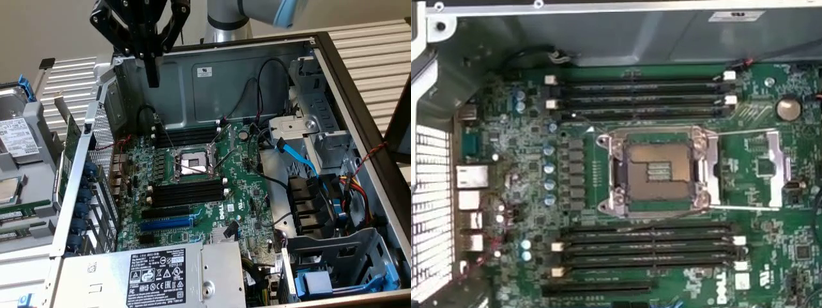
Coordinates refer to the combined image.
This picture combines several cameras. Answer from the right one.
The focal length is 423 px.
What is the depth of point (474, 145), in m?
0.35
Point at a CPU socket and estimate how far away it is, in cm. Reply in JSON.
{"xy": [658, 172], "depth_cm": 35.7}
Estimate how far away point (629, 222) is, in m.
0.35
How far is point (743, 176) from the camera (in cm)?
35.8
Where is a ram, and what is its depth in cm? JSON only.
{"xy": [643, 104], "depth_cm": 35.9}
